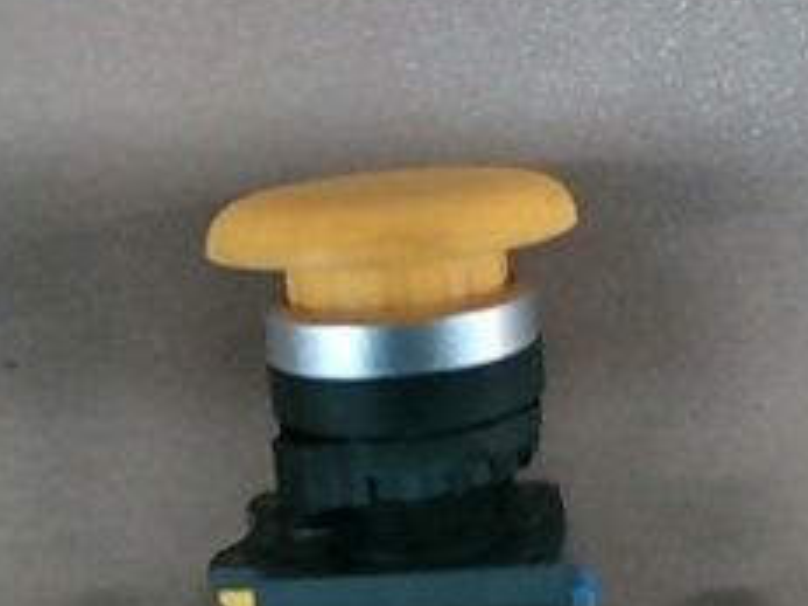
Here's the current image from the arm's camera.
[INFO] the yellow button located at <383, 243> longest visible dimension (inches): 1.4
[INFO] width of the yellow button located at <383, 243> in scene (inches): 0.6
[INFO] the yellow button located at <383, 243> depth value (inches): 5.7
